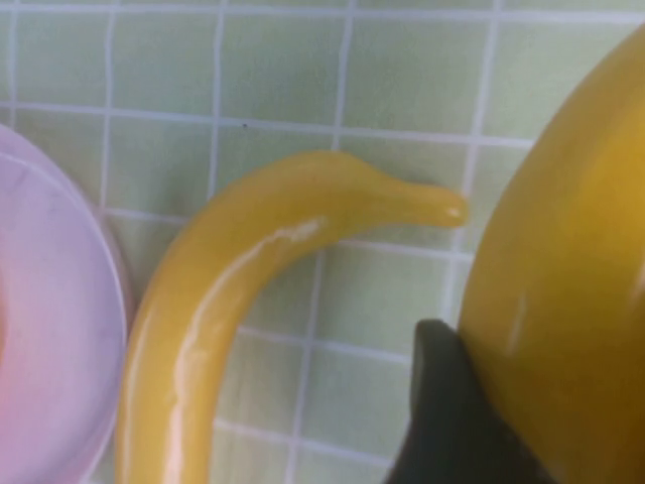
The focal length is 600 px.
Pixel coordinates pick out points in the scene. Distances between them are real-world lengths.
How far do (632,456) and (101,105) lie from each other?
21.6cm

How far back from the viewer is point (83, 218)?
24.3 centimetres

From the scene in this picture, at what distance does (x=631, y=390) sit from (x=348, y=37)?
0.518 feet

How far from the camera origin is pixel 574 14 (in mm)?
192

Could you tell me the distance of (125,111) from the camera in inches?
9.34

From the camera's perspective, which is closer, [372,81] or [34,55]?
[372,81]

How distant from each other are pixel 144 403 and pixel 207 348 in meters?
0.029

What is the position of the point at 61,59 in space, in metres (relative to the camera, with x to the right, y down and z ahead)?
(-0.100, -0.075, 0.242)

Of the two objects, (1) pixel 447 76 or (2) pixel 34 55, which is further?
(2) pixel 34 55

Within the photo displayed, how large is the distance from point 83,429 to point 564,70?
22.8 cm

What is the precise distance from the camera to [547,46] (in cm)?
19.8

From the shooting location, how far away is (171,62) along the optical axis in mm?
229

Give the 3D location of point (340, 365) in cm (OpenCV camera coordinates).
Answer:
(1.0, 4.4, 22.9)

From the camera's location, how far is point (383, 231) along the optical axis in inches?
8.57

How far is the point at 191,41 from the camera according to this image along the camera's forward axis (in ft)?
0.743

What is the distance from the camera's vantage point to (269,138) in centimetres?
22.4

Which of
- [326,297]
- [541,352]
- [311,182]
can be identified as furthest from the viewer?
[326,297]

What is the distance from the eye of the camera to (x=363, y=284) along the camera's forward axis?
0.730ft

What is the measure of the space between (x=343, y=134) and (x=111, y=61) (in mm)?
95

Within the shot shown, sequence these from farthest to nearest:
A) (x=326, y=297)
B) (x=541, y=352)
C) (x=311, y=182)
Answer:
(x=326, y=297)
(x=311, y=182)
(x=541, y=352)

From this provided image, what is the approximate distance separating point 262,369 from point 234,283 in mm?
47

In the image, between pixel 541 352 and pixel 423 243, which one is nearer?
pixel 541 352

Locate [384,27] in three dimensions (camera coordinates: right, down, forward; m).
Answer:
(0.024, -0.076, 0.209)
